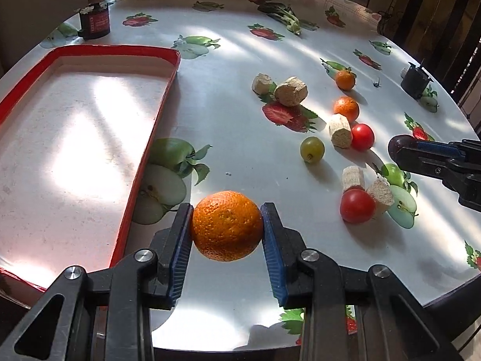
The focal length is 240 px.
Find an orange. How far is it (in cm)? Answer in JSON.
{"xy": [226, 230], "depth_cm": 9.9}
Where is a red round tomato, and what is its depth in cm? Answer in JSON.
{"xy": [357, 204], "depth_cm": 18.4}
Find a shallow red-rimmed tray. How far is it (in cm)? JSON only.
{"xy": [40, 193], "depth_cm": 16.6}
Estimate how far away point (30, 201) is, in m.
0.16
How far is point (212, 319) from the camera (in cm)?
13.4
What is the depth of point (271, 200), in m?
0.21
